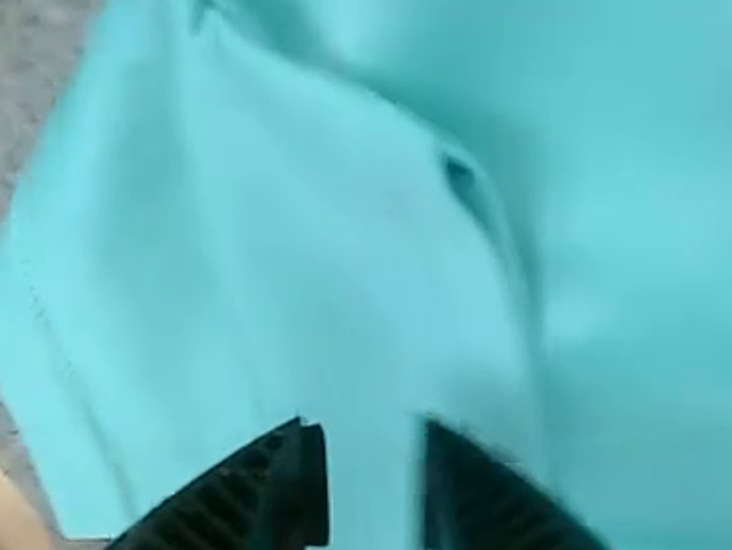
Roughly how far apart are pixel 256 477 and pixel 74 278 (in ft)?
0.208

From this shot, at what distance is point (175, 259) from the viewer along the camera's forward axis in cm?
15.6

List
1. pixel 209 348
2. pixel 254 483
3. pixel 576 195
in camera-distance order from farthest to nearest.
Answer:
pixel 209 348
pixel 576 195
pixel 254 483

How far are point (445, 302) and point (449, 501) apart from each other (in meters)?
0.041

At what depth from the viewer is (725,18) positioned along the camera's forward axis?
119 millimetres

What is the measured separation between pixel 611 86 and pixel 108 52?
0.075 metres

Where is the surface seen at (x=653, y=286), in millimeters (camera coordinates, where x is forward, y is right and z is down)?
(139, 45, 2)

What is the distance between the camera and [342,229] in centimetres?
14.3

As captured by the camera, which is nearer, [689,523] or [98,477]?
[689,523]

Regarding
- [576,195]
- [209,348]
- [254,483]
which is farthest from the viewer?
[209,348]

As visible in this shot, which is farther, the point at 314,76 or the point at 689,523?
the point at 689,523

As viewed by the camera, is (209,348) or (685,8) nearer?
(685,8)

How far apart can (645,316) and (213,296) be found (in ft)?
0.237

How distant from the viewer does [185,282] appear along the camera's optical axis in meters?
0.158

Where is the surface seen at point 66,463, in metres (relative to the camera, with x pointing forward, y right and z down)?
(0.189, -0.063, 0.040)

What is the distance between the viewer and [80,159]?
14.9 cm

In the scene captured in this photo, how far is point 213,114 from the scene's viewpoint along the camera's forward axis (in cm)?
14.0

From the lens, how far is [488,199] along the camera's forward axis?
5.28 inches

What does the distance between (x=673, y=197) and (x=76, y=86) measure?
3.70 inches

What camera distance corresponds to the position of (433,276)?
14.3 centimetres

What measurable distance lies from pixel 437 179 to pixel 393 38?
0.82 inches

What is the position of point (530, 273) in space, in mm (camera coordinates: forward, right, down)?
(143, 26, 0)

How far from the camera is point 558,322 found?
0.477 feet
